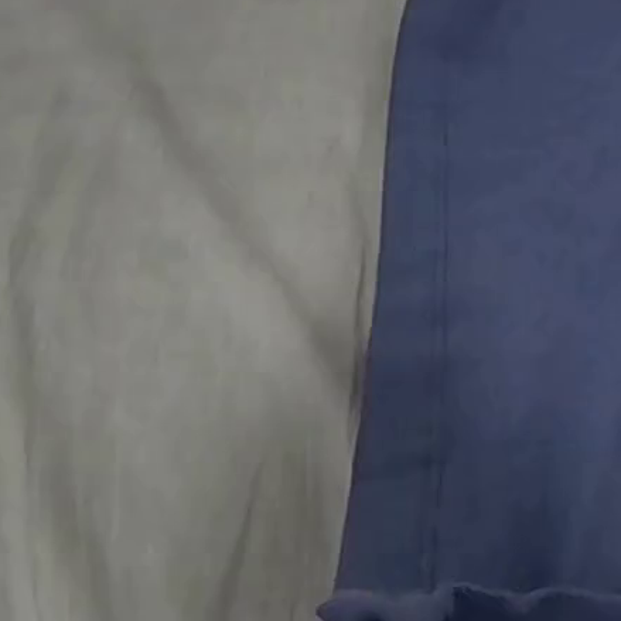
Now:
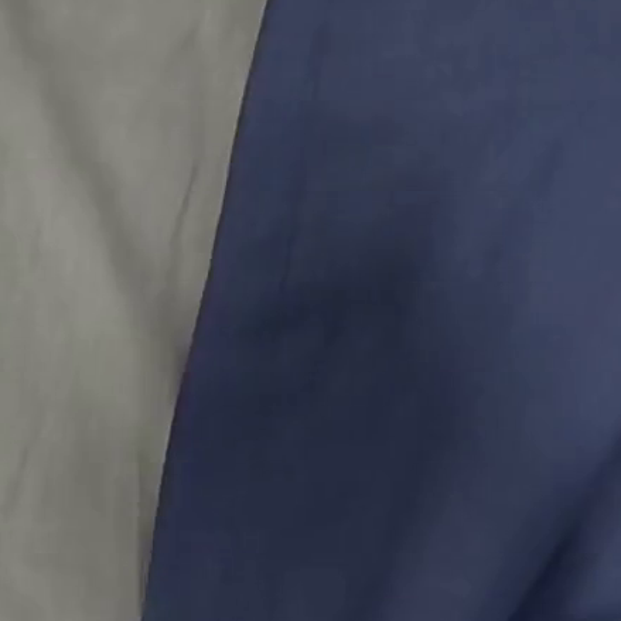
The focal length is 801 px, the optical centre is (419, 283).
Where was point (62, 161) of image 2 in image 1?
[238, 257]
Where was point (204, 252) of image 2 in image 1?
[385, 325]
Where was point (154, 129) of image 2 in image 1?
[319, 223]
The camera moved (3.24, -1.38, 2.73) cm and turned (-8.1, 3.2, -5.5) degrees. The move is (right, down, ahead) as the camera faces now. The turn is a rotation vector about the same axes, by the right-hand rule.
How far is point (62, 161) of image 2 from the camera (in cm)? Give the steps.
Match in image 1: (238, 257)
Lens distortion: too large to triangulate
Depth: about 20.3 cm
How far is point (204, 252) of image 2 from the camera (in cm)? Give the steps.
Match in image 1: (385, 325)
Lens distortion: small
Without the rotation = (385, 325) rotated by (8.1, -3.2, 5.5) degrees = (341, 206)
Parallax in x = 341 - 204 = 137 px
Pixels from centre = 341 - 419 = -78 px
Depth = (focal length * move right - pixels from centre * move ahead) / parallax = (801 * 3.24 - (-78) * 2.73) / 137 = (2595.24 - (-212.94)) / 137 = 2808.18 / 137 = 20.5 cm
